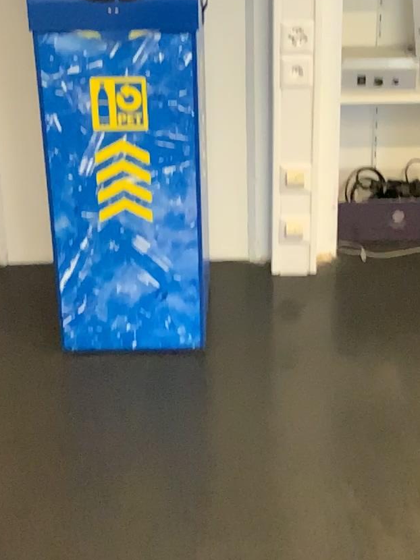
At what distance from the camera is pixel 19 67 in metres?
2.93

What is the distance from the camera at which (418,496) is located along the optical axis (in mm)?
2291

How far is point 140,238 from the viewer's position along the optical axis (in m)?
2.61

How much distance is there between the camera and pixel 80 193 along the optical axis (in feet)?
8.43

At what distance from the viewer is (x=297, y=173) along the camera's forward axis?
2.97m

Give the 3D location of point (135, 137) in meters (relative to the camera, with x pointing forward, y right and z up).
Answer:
(2.49, -0.17, 0.33)

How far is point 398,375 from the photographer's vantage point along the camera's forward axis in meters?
2.68

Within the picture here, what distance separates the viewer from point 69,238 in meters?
2.64

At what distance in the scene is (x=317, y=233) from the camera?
10.1ft

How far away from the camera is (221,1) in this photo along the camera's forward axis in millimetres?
2827
